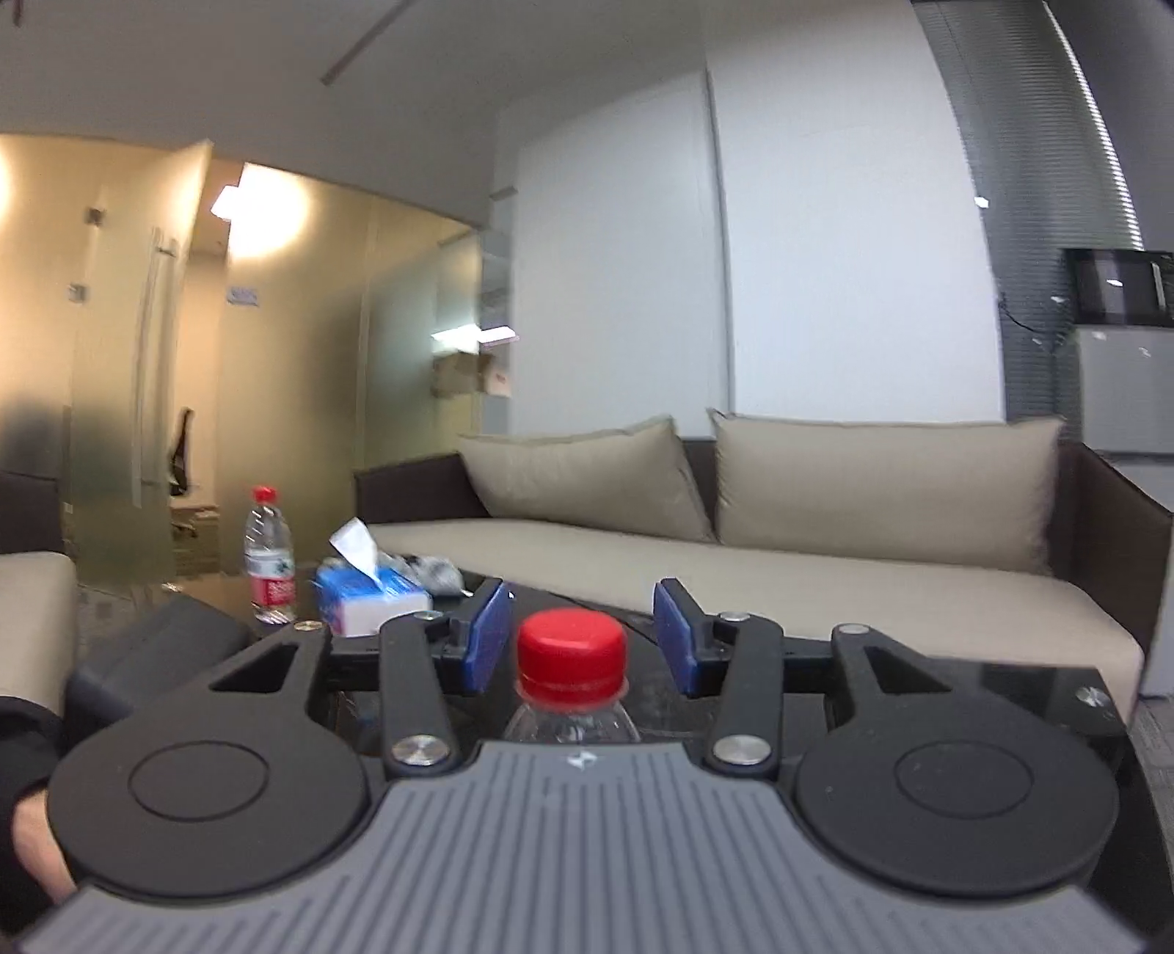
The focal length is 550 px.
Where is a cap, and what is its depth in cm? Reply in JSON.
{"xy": [572, 654], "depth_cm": 12.5}
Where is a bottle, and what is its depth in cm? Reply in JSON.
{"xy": [266, 534], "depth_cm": 68.1}
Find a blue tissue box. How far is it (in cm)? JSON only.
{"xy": [352, 604], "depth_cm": 57.2}
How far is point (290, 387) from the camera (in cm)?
302.4
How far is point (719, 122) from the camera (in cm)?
183.7
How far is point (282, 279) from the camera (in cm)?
289.0
